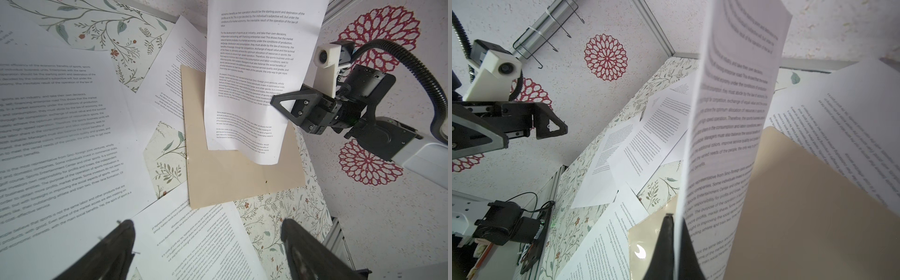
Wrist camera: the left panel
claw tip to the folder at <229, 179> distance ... 28.4 cm
